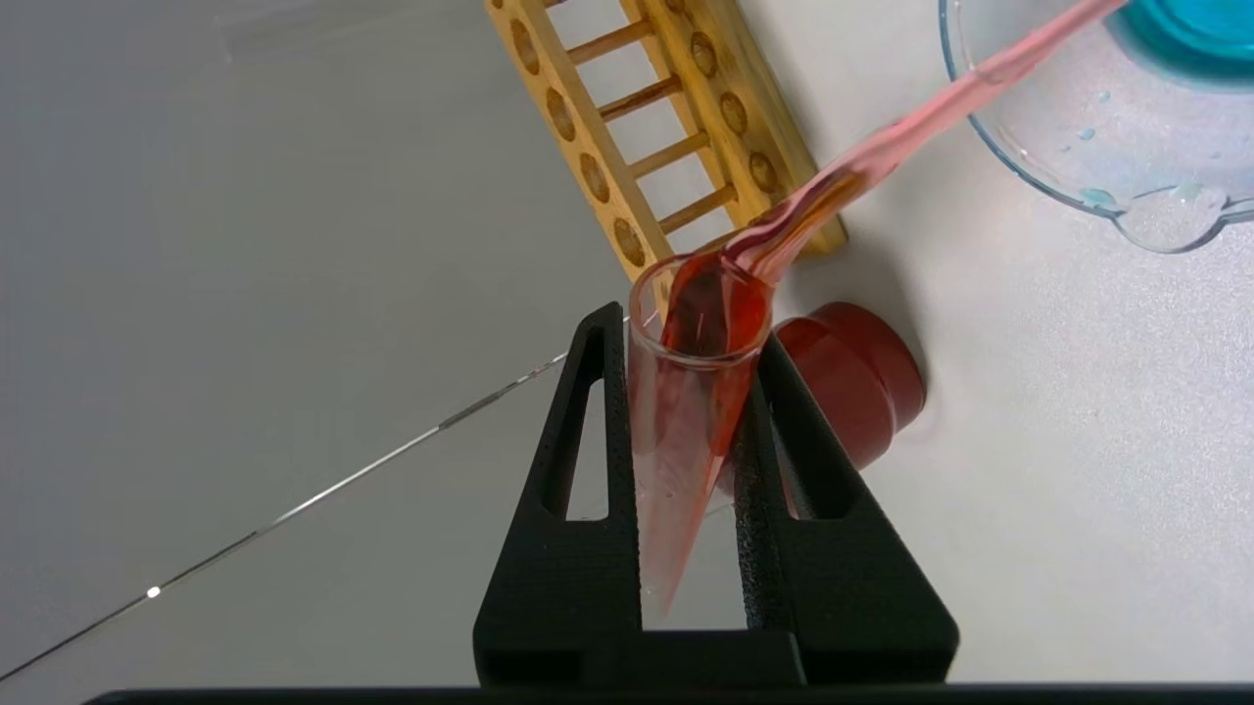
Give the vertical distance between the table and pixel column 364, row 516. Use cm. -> 27.0 centimeters
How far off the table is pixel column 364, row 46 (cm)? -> 11.5 centimeters
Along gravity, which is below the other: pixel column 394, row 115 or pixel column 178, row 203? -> Pixel column 394, row 115
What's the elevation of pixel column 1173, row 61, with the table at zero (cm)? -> 0.0 centimeters
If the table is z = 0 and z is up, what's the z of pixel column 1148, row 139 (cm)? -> 1.7 centimeters
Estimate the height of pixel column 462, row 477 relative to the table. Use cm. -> 20.3 centimeters
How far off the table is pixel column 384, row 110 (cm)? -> 12.5 centimeters
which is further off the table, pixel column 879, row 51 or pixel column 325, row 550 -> Pixel column 325, row 550
